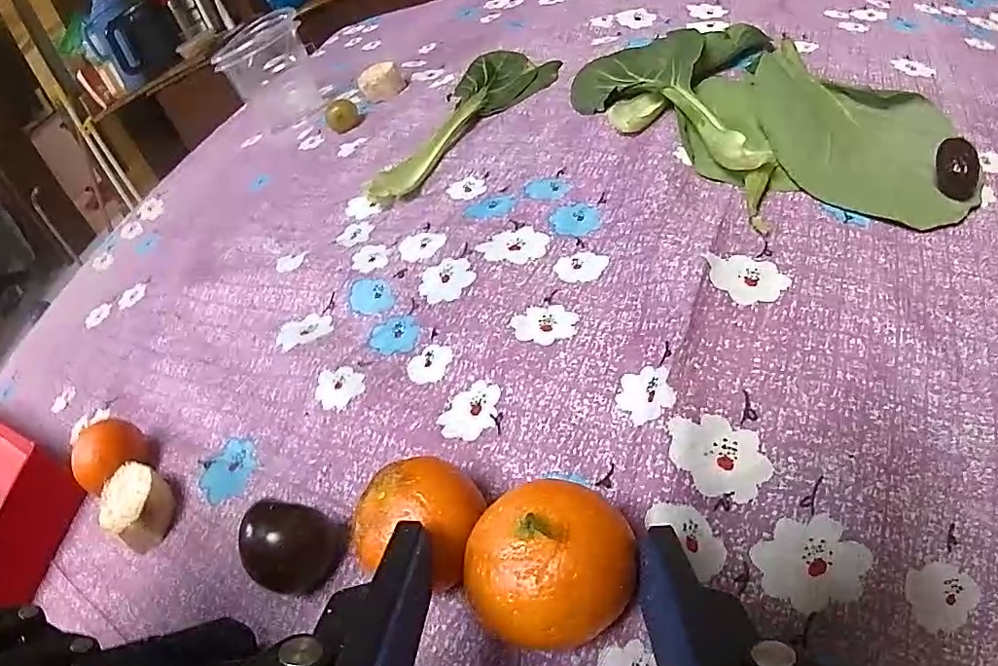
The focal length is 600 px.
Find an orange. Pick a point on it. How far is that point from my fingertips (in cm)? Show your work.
Where the fingertips would meet: at (534, 548), depth: about 12.9 cm
Orange: at (550, 560), depth: about 10.7 cm
Forward = object depth - fingertip depth = 10.7 - 12.9 = -2.2 cm
Right of the fingertips: about 0.3 cm
Down from the fingertips: about -0.4 cm
Distance = sqrt(forward^2 + right^2 + down^2) = sqrt((-2.2)^2 + 0.3^2 + (-0.4)^2) = 2.3 cm
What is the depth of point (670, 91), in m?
0.246
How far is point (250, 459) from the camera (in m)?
0.190
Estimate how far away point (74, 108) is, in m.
1.454
